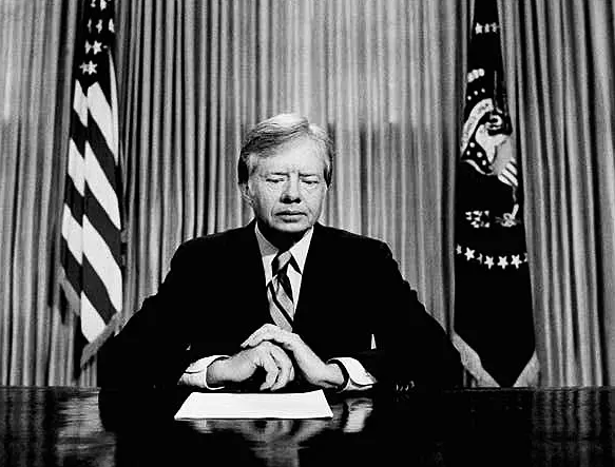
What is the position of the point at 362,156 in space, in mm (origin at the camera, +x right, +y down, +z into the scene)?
(265, -372, 3516)

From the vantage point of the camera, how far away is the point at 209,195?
3.58 meters

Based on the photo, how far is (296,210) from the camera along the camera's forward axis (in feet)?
6.53

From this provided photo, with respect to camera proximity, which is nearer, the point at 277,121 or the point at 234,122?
the point at 277,121

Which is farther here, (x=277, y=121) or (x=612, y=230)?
(x=612, y=230)

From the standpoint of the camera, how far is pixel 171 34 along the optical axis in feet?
11.9

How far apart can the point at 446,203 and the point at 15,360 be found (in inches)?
87.6

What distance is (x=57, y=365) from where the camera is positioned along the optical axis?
3543 mm

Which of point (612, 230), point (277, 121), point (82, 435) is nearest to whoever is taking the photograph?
point (82, 435)

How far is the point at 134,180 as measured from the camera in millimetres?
3590

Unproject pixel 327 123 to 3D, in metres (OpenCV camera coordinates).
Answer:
(0.10, -0.54, 3.56)

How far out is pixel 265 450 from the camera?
77cm

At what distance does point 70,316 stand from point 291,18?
1829mm

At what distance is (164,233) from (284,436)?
281 cm

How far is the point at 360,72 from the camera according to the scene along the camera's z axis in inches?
140

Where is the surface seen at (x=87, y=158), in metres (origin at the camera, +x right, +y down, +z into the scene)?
(-1.03, -0.35, 3.41)

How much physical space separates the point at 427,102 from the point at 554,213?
2.57ft

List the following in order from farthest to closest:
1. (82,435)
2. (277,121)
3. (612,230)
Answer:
(612,230) > (277,121) > (82,435)

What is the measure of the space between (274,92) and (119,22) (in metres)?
0.86

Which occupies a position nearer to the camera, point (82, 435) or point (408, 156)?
point (82, 435)

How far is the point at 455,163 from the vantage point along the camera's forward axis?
3405mm

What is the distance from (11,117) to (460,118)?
224 centimetres

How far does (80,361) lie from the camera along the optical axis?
341 centimetres
